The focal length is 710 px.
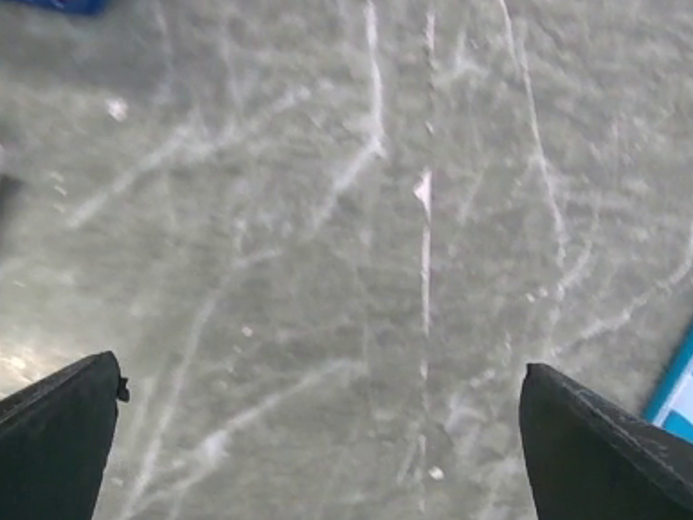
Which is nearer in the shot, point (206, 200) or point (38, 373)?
point (38, 373)

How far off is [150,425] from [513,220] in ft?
0.80

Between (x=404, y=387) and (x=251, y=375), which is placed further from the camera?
(x=404, y=387)

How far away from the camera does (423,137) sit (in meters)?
0.43

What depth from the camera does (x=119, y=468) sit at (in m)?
0.33

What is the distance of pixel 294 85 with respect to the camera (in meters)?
0.41

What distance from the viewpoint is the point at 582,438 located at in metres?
0.11

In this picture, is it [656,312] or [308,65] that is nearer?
[308,65]

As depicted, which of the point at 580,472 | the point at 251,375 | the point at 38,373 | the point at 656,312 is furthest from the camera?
the point at 656,312

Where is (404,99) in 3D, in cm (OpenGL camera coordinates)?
(3.5, 9.7, -43.1)

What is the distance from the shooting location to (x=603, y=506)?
0.327 feet

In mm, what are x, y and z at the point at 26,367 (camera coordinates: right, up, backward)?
(-150, -50, -326)

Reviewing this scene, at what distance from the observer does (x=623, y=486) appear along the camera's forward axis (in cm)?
9.3

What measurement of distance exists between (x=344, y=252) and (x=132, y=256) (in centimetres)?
11.3

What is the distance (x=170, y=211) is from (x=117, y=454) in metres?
0.12

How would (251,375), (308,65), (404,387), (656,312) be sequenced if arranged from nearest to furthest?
1. (251,375)
2. (404,387)
3. (308,65)
4. (656,312)

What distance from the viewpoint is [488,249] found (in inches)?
16.66

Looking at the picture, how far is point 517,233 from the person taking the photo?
1.420 ft

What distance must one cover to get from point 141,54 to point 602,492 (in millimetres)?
351

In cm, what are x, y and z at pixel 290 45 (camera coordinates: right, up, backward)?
(-3.2, 12.4, -41.5)

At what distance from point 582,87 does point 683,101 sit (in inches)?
3.43

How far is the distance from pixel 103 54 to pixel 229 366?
0.18 m

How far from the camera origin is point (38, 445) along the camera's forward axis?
109mm
